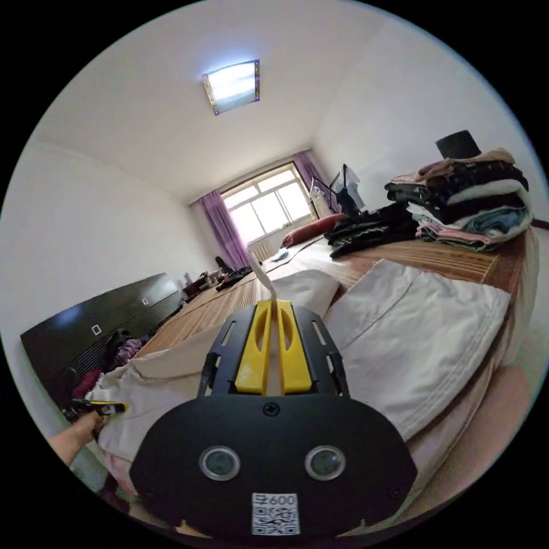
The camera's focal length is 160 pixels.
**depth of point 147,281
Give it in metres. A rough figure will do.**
1.7 m

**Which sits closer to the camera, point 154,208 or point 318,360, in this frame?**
point 318,360

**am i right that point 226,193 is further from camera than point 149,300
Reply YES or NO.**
YES

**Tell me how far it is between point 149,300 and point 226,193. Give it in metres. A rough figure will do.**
3.9 m

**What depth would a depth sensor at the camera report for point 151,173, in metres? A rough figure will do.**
2.1 m

